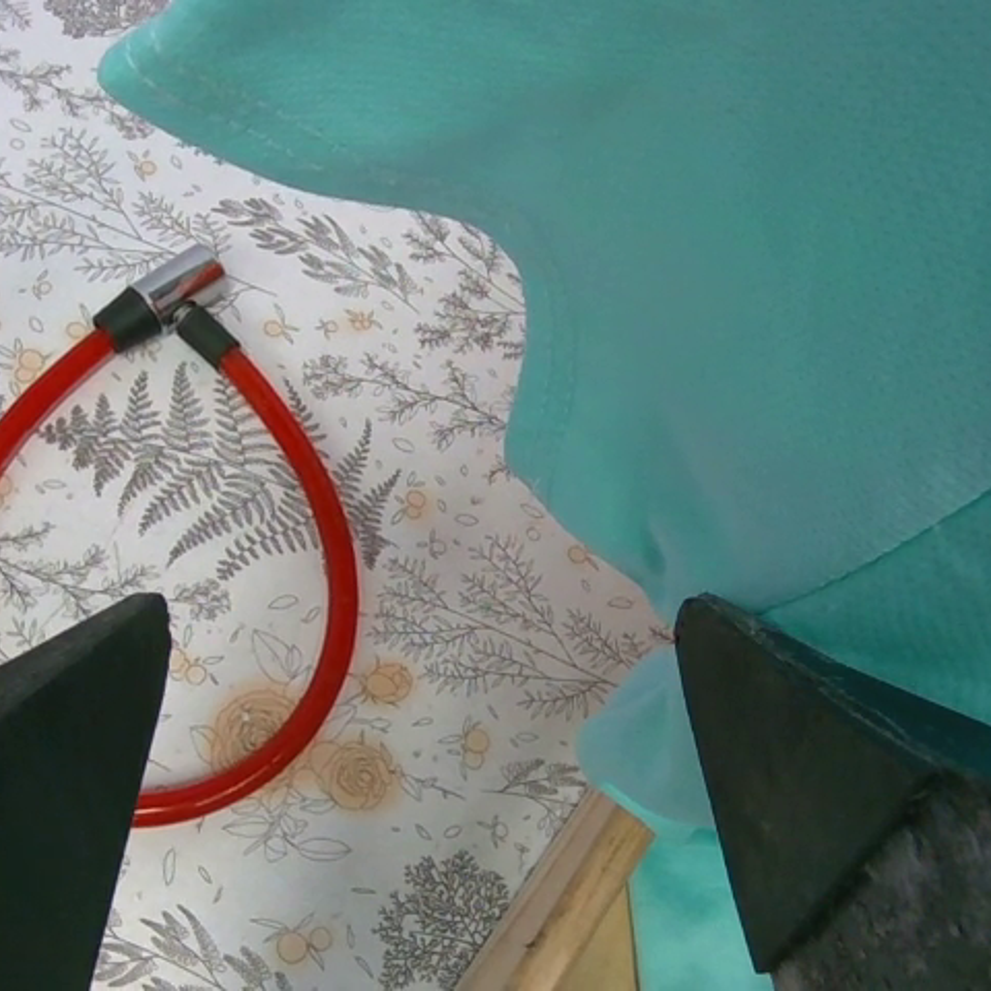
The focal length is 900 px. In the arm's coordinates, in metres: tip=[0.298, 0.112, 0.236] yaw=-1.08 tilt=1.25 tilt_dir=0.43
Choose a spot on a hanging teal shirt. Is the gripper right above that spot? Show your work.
Hanging teal shirt: at (888, 310)
Going straight down, the gripper lands at: (327, 754)
Error right in the picture ≈ 0.040 m
Error up in the picture ≈ 0.018 m
Picture right, in the arm's axes = (cos(yaw), sin(yaw)) = (cos(-1.08), sin(-1.08)) = (0.471, -0.882)
Picture up, in the arm's axes = (-sin(yaw), cos(yaw)) = (0.882, 0.471)
Move = error right × picture right + error up × picture up = 0.040 × (0.471, -0.882) + 0.018 × (0.882, 0.471) = (0.035, -0.027) m
Goal = tip + move = (0.298, 0.112) + (0.035, -0.027) = (0.333, 0.085) m
Length of the move = √(0.035² + (-0.027)²) = 0.044 m
Lined up (within 0.02 m)? 0.044 ≥ 0.02, so no
